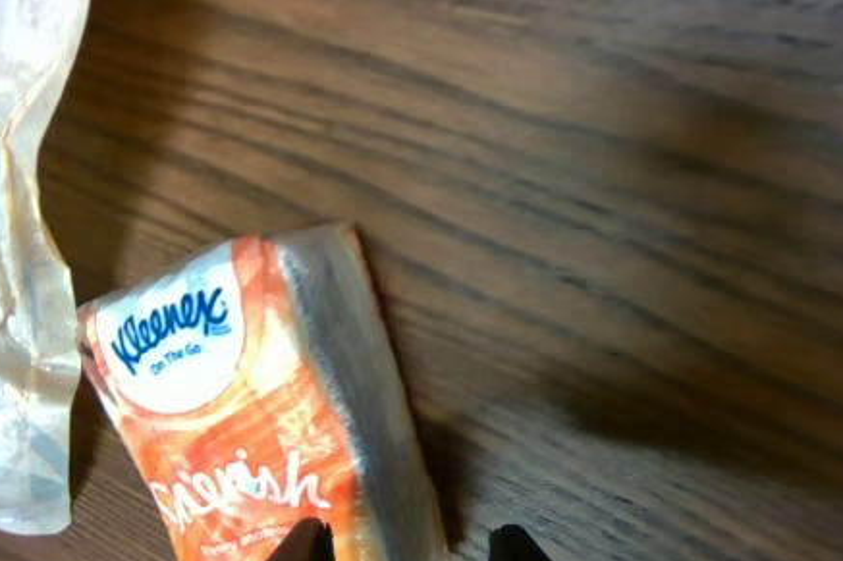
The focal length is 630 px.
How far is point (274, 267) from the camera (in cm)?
10.0
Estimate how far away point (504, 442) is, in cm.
12.0
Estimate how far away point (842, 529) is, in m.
0.101
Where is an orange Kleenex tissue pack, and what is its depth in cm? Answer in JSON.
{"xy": [242, 369], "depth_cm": 10.4}
